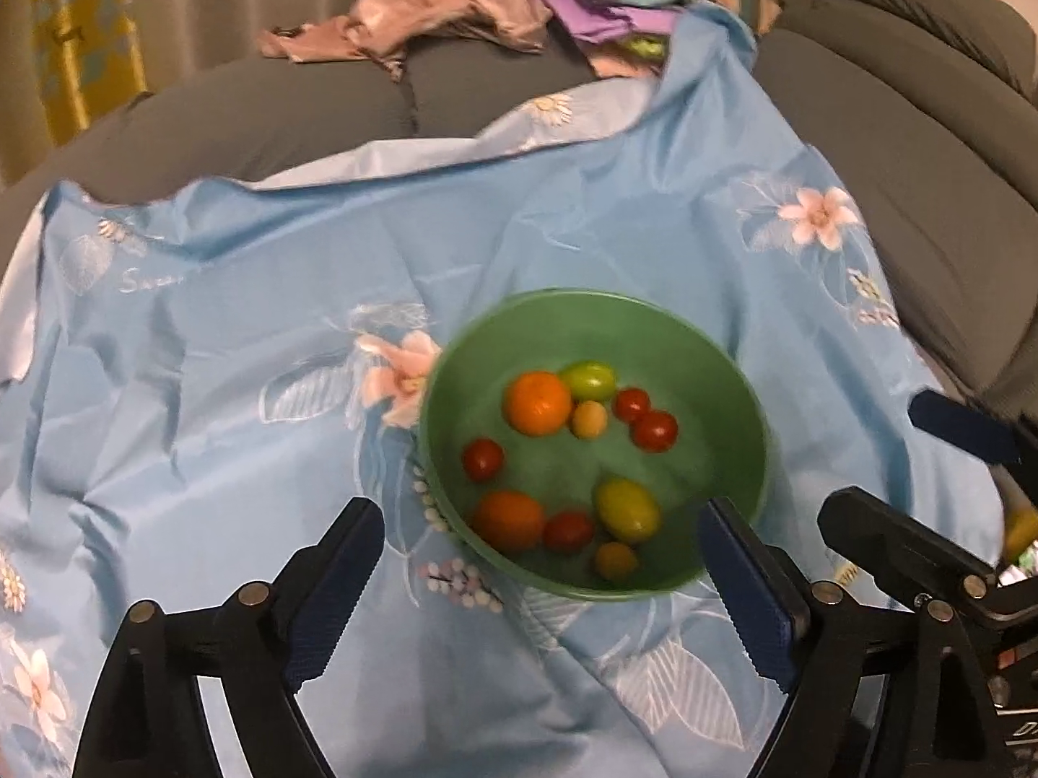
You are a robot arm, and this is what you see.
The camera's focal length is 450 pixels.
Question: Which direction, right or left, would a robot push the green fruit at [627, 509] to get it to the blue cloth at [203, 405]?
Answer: left

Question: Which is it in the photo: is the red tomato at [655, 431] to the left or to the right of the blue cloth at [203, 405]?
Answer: right

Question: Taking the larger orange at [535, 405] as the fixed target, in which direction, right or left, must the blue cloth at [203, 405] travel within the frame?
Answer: right

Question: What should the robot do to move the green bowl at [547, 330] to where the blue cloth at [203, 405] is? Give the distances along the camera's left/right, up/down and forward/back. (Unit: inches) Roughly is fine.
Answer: left: 11 in, down: 2 in and back: 2 in

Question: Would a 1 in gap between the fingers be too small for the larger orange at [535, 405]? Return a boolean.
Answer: true

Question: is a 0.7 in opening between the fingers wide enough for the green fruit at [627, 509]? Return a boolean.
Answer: false

